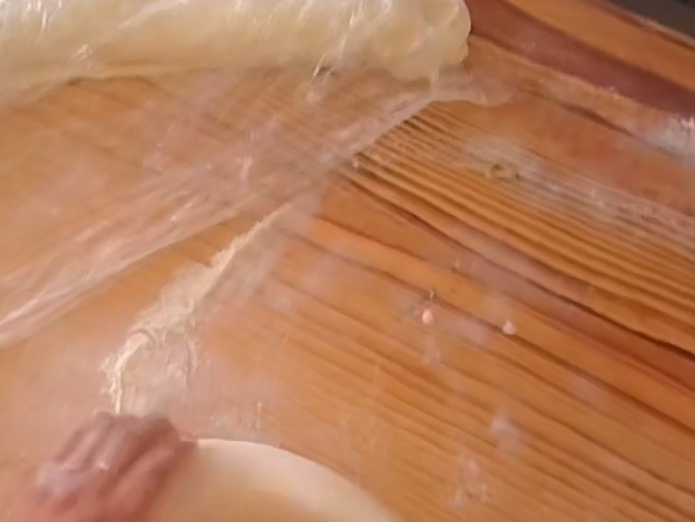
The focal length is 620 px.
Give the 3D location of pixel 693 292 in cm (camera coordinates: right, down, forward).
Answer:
(28.2, 2.2, 54.6)

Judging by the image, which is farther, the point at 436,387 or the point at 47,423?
the point at 436,387

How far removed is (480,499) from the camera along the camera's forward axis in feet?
1.563

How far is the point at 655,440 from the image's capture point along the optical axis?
50.9cm

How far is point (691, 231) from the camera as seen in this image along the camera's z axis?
22.19 inches

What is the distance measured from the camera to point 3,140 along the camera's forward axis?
483 mm

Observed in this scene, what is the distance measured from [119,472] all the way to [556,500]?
30.8 cm

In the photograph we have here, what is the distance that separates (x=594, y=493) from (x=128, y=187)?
421mm

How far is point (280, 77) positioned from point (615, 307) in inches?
13.32

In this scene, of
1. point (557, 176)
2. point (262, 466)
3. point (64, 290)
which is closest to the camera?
point (262, 466)

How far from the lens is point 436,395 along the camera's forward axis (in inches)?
19.35

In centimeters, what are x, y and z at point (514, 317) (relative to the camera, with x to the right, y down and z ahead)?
(13.2, 4.1, 52.1)

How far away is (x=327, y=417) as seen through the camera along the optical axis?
0.472m

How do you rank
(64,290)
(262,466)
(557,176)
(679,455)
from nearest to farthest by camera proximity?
(262,466) → (64,290) → (679,455) → (557,176)

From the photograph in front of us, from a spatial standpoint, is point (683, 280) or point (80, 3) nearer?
point (80, 3)

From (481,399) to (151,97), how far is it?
35.7 cm

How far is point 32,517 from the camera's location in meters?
0.355

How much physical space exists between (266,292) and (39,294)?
0.561 ft

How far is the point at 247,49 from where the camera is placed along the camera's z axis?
50.7cm

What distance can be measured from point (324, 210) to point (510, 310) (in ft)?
0.557

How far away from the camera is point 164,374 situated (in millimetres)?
457

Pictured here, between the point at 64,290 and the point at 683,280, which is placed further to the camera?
the point at 683,280

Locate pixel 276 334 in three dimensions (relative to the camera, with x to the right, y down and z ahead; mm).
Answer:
(-56, 54, 484)
